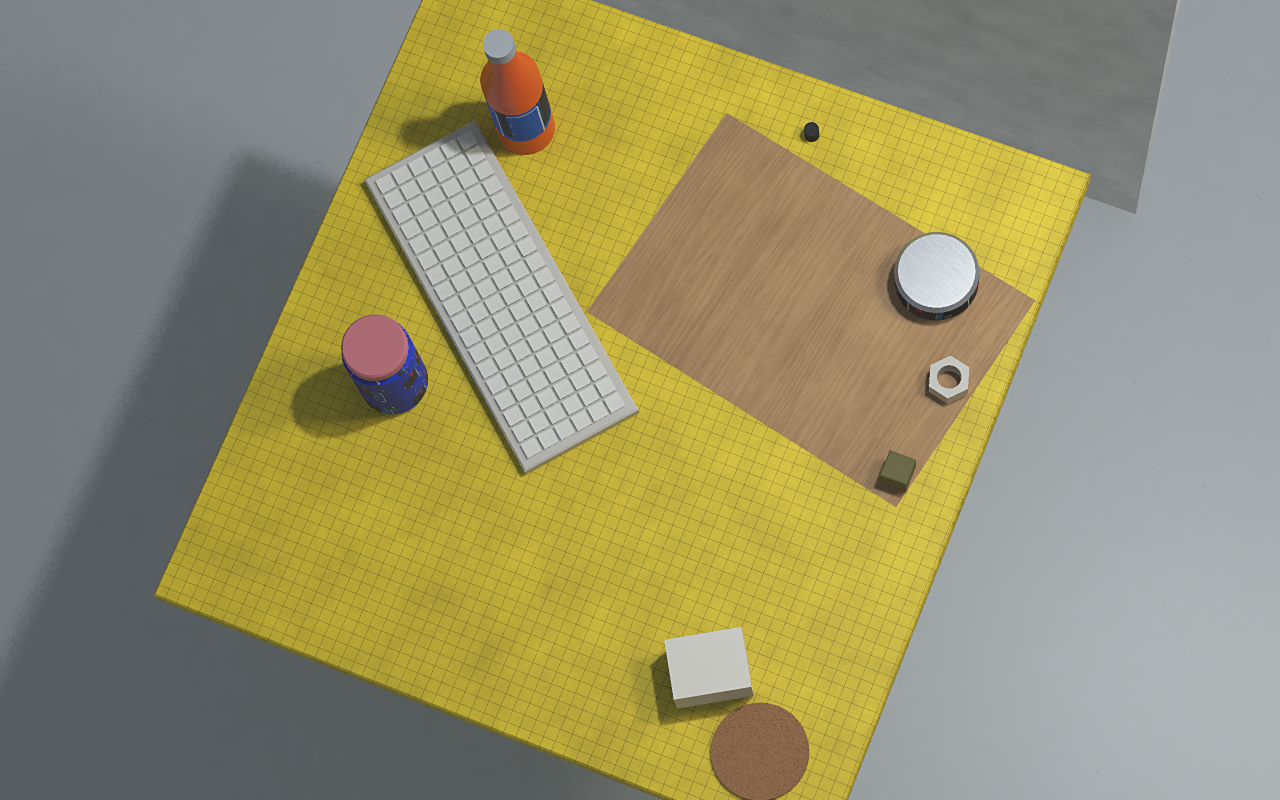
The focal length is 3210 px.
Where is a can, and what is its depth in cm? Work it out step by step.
Position in the image: (936, 276)
Edges: (936, 232), (936, 320)
Apparent span = 320 - 232 = 88 px
Real span ≈ 9.0 cm
Depth = focal length × real span / apparent span = 3210 × 9.0 / 88 = 328.3 cm
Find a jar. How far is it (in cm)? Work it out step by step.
Position in the image: (384, 364)
Edges: (354, 381), (413, 346)
Apparent span = √((413 - 354)² + (381 - 346)²) = 69 px
Real span ≈ 6.7 cm
Depth = focal length × real span / apparent span = 3210 × 6.7 / 69 = 311.7 cm
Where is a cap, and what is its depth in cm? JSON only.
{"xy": [811, 132], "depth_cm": 327.2}
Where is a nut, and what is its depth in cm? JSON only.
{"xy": [953, 367], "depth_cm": 319.5}
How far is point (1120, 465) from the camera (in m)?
3.986
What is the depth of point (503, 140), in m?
3.295
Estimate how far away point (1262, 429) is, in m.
3.983
